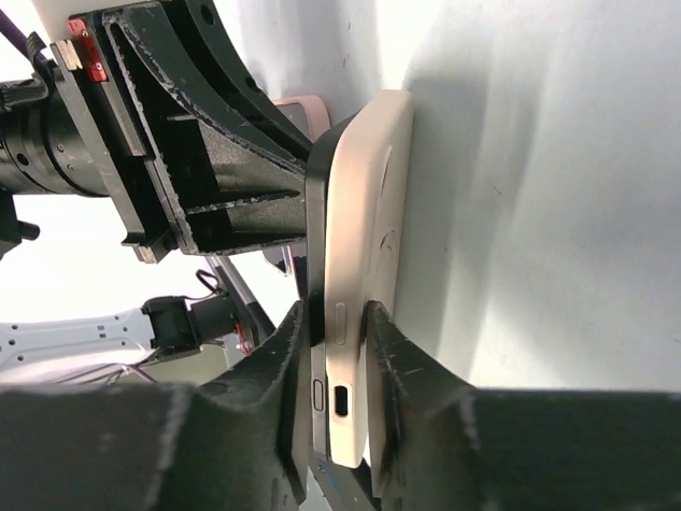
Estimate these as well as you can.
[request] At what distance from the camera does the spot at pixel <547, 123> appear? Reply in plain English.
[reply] I'd estimate 11 cm.
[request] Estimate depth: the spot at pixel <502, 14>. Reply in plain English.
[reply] Close to 12 cm.
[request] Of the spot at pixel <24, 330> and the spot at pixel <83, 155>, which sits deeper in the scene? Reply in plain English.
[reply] The spot at pixel <24, 330> is further away.
